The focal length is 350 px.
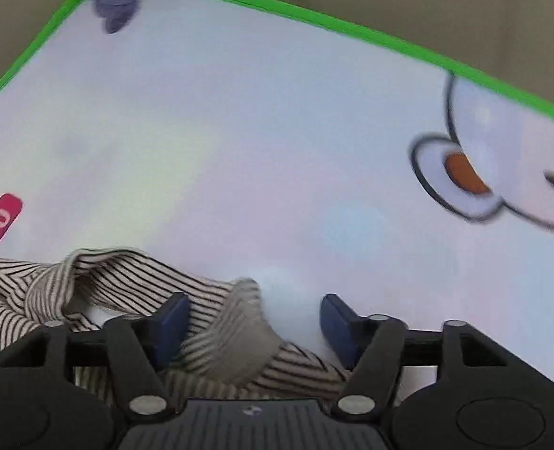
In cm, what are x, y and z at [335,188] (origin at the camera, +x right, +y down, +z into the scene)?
(3.1, -1.9, 17.9)

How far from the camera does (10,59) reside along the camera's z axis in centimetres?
22.7

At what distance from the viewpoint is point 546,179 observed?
17.4cm

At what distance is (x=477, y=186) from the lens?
0.18 meters

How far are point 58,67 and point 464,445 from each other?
30.8 cm

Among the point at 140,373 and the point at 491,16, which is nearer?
the point at 140,373

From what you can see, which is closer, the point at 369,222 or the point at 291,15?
the point at 369,222

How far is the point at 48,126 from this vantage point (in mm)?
207

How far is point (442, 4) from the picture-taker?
19.9 centimetres

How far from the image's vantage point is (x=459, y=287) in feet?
0.49

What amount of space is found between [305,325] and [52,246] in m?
0.15

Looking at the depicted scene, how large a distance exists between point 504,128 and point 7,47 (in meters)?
0.41

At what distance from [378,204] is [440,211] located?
3.5 centimetres

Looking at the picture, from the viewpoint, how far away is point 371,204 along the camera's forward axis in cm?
17.4

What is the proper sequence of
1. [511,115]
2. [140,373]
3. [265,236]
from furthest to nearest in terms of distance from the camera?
[511,115], [265,236], [140,373]

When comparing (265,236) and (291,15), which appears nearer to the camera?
(265,236)

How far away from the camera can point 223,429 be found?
51mm

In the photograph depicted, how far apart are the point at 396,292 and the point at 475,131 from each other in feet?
0.39

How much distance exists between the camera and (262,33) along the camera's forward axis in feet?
0.68

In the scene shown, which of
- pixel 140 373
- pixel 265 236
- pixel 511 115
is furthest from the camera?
pixel 511 115

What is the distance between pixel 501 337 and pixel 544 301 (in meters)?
0.04

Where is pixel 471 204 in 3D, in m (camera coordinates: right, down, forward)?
(0.108, -0.011, 0.172)

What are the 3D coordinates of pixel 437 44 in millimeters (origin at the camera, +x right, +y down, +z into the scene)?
(127, -137, 224)
